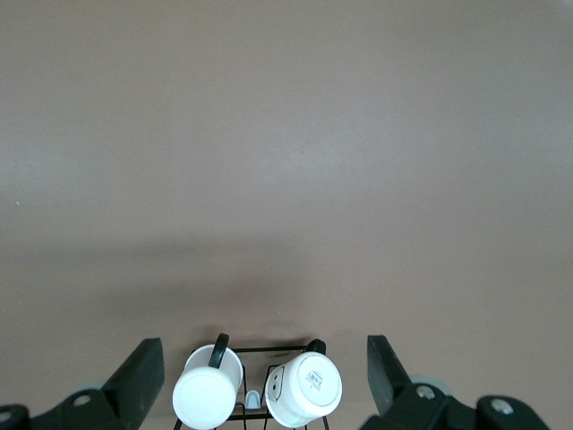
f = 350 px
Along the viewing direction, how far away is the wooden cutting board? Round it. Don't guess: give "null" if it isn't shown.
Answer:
null
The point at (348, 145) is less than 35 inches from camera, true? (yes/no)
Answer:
yes
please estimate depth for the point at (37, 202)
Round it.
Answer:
23 inches
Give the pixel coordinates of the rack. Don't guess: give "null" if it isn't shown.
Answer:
(269, 358)
